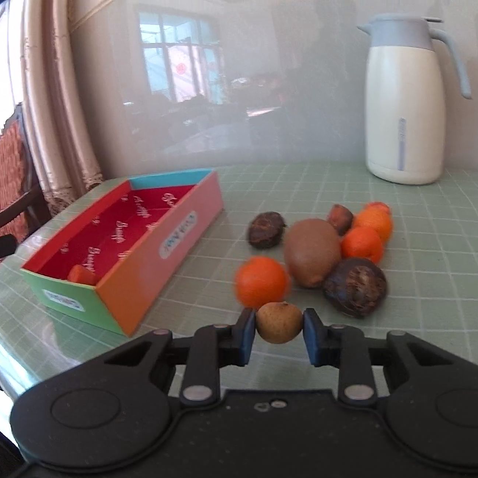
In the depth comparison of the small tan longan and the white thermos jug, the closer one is the small tan longan.
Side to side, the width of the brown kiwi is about 4.6 cm.
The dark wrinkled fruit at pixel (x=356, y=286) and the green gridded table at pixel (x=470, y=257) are 14.7 cm apart.
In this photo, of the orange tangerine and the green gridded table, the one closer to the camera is the orange tangerine.
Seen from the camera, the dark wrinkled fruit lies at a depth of 18.2 cm.
